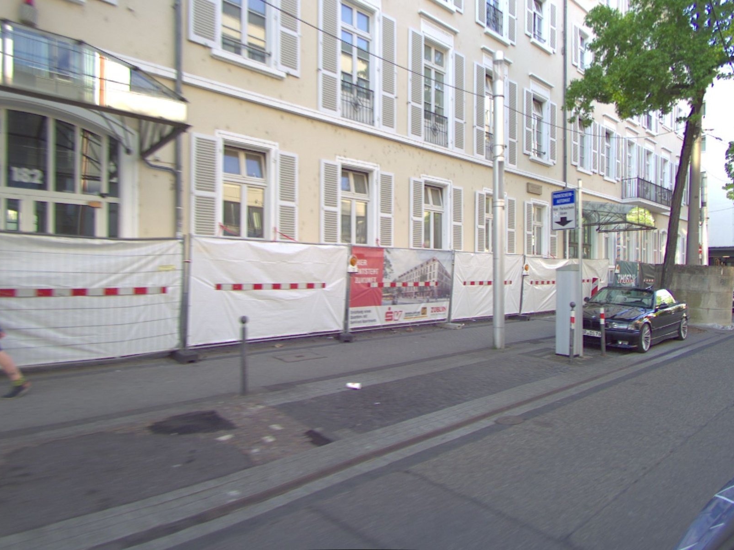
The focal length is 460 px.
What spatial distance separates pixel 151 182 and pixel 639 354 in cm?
968

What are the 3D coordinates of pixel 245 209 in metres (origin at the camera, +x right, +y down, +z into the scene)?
(-2.49, -1.30, 9.31)

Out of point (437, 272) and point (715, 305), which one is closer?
point (437, 272)

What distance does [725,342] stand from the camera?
10.3 meters

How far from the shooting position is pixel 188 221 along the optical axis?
8401mm

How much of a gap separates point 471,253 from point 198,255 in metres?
7.49

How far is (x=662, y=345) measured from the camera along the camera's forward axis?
9923mm

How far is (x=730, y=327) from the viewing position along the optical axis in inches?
528

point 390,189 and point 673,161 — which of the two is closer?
point 390,189

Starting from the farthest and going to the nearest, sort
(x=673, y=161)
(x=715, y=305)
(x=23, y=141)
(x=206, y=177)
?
1. (x=673, y=161)
2. (x=715, y=305)
3. (x=23, y=141)
4. (x=206, y=177)

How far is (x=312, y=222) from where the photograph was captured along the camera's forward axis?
1021 cm

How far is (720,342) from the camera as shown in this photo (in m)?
10.4

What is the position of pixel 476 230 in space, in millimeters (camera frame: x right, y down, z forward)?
(3402, -1322, 14181)

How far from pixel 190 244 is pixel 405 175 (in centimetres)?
647

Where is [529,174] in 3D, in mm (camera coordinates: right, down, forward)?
(5767, -3455, 16219)

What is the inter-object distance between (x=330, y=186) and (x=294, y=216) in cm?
121

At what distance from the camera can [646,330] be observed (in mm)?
9204

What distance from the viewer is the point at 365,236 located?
11.7m

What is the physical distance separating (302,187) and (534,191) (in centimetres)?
993

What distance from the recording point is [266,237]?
9610mm

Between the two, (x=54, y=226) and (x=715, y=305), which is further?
(x=715, y=305)

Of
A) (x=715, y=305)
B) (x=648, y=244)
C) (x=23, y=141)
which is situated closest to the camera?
(x=23, y=141)

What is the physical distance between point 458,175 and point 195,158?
313 inches
